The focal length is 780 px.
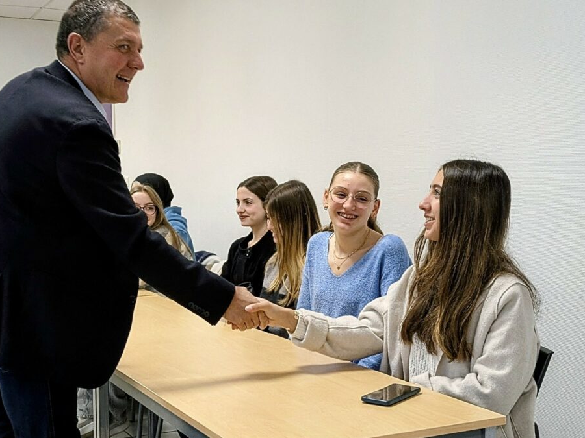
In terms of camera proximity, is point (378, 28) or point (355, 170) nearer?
point (355, 170)

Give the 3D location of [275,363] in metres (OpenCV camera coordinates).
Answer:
(-0.05, 0.42, 2.26)

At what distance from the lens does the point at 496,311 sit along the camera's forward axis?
2.04 metres

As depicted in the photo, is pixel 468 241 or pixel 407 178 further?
pixel 407 178

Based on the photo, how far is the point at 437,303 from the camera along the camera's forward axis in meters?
2.18

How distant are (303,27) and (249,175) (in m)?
1.12

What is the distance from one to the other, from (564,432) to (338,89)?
2.12m

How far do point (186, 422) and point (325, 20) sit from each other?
309 centimetres

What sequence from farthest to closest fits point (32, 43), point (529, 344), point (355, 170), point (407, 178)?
point (32, 43), point (407, 178), point (355, 170), point (529, 344)

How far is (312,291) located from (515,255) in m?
0.85

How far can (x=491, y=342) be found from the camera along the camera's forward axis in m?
2.02

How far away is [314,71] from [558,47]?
1.78 meters

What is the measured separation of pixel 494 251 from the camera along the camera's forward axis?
216cm

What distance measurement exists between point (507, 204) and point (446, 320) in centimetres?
38

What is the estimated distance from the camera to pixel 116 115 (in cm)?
772

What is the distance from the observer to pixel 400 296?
7.67ft

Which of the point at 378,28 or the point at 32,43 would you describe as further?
the point at 32,43

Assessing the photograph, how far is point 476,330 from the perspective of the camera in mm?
2079

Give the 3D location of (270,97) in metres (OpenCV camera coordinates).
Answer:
(-0.14, -0.78, 5.00)

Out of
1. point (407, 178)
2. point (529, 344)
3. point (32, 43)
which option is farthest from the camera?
point (32, 43)

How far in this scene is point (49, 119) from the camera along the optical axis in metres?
1.83

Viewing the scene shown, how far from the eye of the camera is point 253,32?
518cm

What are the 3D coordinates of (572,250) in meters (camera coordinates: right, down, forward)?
(1.03, 0.12, 2.90)
